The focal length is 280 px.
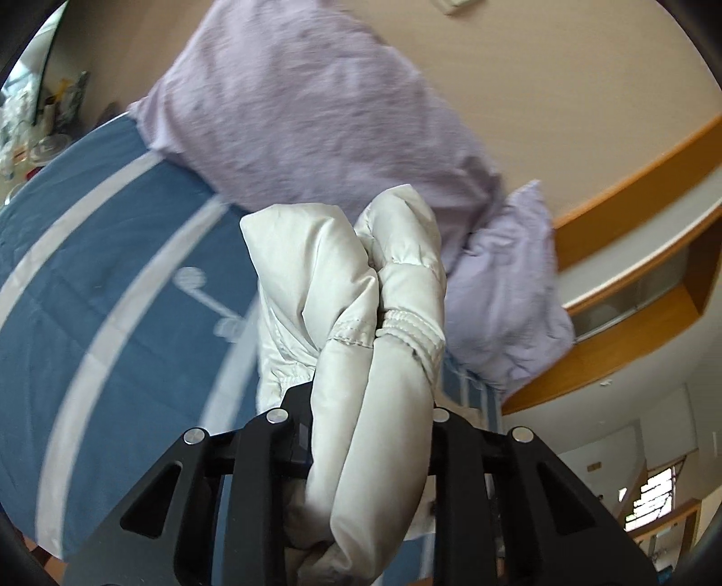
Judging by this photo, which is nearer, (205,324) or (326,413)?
(326,413)

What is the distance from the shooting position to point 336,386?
0.255 ft

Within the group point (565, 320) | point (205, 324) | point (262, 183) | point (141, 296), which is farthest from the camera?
point (565, 320)

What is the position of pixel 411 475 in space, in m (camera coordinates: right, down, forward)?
(0.013, 0.047, 0.059)

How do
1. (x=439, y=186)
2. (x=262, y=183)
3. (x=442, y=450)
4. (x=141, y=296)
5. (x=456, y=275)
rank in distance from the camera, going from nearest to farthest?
(x=442, y=450), (x=141, y=296), (x=262, y=183), (x=439, y=186), (x=456, y=275)

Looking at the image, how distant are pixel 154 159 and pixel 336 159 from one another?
26.3 centimetres

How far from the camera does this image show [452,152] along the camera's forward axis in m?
0.368

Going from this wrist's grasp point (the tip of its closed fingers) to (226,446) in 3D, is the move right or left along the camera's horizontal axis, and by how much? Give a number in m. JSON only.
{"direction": "left", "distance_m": 0.040}

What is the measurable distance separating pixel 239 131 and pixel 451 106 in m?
0.344

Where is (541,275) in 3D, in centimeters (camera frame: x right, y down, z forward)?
(39.2, -3.7, 51.3)

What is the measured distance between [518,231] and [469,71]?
324mm

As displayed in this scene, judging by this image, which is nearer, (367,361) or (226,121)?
(367,361)

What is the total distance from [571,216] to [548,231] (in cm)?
12.3

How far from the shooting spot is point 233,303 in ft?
0.982

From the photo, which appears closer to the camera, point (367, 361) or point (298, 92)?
point (367, 361)

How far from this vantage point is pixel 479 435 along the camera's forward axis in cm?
6.9

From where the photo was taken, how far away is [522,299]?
0.534m

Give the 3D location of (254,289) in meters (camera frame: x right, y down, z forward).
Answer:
(-0.131, -0.004, 0.330)

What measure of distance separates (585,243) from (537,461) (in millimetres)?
755

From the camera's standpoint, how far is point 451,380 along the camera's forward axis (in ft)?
1.972

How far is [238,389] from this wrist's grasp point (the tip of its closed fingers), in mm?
188

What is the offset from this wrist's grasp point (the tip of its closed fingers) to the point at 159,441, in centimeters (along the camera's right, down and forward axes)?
(-17.4, 9.4, 3.9)

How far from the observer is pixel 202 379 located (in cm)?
23.2

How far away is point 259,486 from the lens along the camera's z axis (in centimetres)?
4.9

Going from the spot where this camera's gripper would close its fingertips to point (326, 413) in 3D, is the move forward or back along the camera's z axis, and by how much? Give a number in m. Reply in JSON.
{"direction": "back", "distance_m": 0.057}

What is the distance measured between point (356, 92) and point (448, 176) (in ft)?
0.623

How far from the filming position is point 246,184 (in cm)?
34.8
